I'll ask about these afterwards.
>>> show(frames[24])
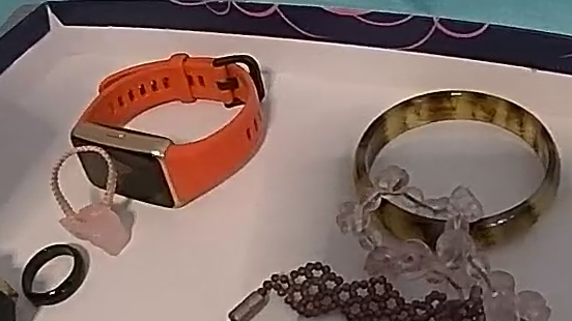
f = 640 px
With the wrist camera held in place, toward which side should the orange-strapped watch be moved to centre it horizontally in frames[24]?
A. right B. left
A
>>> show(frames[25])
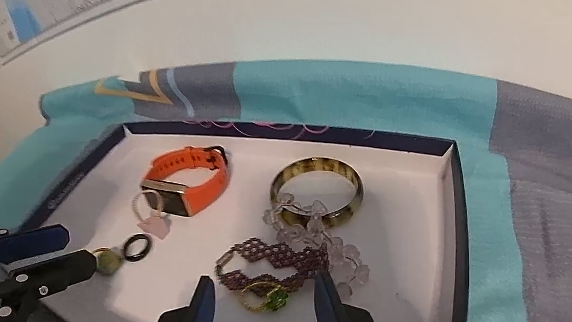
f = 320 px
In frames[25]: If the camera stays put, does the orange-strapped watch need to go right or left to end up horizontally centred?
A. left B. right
B
